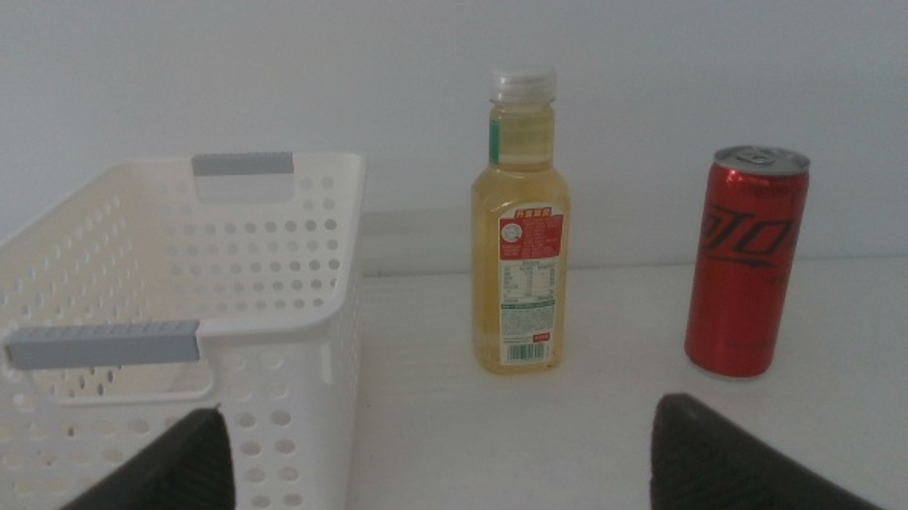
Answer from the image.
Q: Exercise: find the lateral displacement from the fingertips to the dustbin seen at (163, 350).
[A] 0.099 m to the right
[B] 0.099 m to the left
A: B
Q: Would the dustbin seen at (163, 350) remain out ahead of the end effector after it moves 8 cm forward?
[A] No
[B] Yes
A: B
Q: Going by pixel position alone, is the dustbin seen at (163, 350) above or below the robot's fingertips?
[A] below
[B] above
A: B
